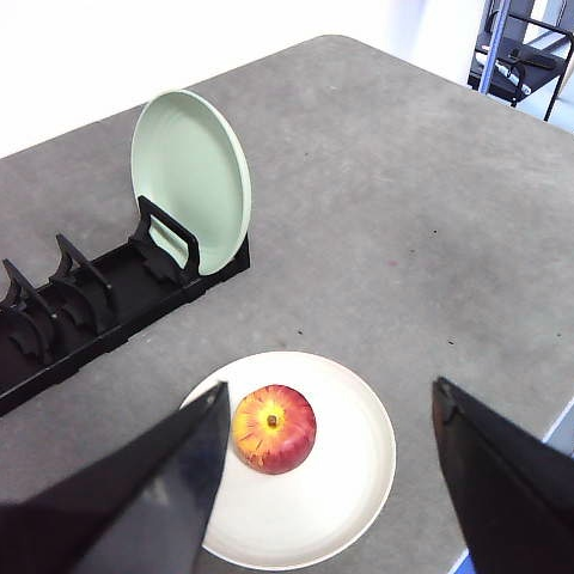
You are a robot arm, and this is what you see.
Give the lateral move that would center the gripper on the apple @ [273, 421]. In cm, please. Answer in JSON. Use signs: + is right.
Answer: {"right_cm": -5.2}
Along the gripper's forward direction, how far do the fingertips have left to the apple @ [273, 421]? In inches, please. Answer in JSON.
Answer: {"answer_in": 11.5}
